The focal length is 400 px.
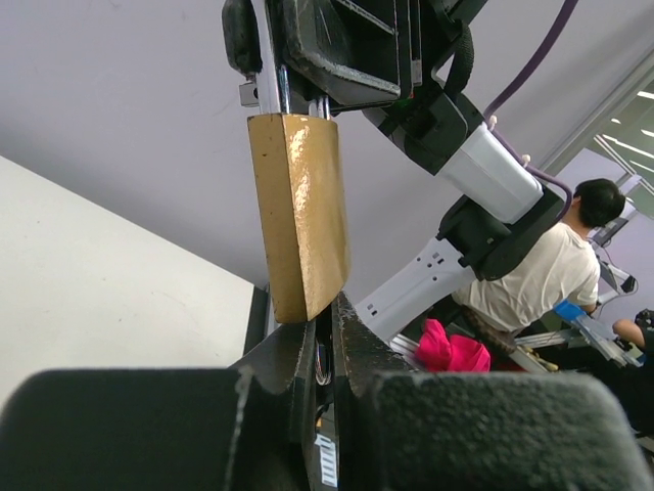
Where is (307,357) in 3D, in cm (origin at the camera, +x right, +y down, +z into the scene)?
(-0.5, 2.3, 8.7)

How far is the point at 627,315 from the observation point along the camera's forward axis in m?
2.80

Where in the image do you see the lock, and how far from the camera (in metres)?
[301, 215], 0.099 metres

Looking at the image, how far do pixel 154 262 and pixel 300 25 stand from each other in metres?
0.64

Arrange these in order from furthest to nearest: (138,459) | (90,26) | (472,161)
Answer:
(90,26)
(472,161)
(138,459)

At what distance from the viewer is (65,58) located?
0.61 meters

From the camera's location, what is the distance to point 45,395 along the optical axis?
33 millimetres

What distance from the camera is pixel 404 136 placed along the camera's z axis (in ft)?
0.92

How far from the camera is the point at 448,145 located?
0.29 m

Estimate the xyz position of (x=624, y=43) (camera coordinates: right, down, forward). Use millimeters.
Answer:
(477, -336, 641)

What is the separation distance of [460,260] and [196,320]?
0.40 m

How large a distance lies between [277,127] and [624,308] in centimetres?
347.4

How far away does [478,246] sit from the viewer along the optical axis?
1.523 feet

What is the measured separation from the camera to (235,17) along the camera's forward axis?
0.293 ft

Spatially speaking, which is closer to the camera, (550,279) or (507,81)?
(507,81)

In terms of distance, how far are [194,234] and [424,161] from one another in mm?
577

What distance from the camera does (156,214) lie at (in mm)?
745

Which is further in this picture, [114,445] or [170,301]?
[170,301]

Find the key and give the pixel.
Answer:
(322, 362)
